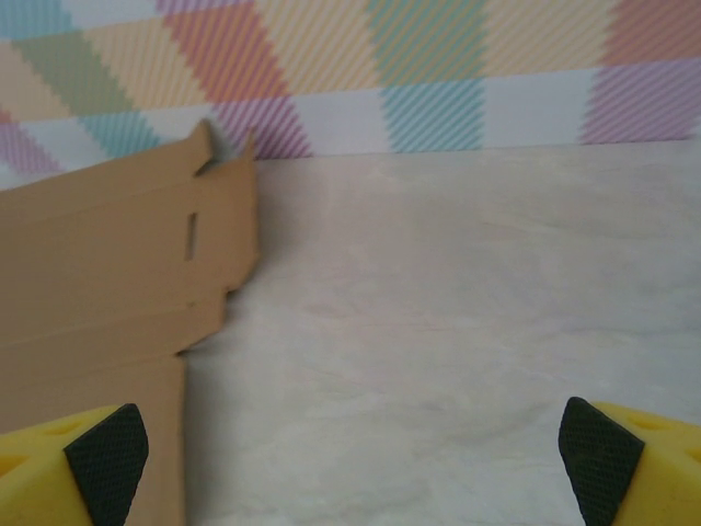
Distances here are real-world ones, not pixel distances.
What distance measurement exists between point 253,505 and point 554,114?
1.292 feet

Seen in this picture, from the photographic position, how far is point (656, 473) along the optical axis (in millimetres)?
65

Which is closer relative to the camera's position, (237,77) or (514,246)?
(514,246)

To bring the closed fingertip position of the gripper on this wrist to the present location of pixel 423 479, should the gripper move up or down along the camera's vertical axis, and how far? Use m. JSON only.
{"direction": "down", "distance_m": 0.103}

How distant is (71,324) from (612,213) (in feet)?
1.637

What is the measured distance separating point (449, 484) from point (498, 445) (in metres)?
0.041

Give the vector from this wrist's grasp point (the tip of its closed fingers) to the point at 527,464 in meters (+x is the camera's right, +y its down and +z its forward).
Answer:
(0.112, 0.090, 0.174)

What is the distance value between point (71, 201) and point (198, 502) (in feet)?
1.303

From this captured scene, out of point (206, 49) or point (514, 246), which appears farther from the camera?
point (206, 49)

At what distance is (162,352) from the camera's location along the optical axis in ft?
1.225

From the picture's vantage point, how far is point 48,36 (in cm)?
39.5

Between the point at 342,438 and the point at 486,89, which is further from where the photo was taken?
the point at 486,89

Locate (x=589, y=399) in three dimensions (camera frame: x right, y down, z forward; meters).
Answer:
(0.160, 0.088, 0.279)

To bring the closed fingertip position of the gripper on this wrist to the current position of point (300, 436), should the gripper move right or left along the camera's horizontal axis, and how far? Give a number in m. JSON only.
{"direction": "left", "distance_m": 0.034}

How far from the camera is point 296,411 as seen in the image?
31.9 cm

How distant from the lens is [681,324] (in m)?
0.291

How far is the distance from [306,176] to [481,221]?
18.7 cm

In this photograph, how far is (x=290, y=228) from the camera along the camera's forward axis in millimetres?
419

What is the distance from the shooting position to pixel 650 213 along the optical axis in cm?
34.1

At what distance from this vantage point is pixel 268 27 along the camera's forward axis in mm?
353

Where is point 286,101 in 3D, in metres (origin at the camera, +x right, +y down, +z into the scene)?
(-0.057, -0.157, 0.412)

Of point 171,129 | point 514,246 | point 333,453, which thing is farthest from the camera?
point 171,129

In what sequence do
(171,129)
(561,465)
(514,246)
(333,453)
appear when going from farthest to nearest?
1. (171,129)
2. (514,246)
3. (333,453)
4. (561,465)

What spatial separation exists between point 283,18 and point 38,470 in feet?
1.188

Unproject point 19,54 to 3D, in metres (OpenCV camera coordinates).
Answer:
(-0.319, -0.206, 0.418)

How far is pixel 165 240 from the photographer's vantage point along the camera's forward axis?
44.8 cm

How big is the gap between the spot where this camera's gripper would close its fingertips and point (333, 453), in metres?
0.225
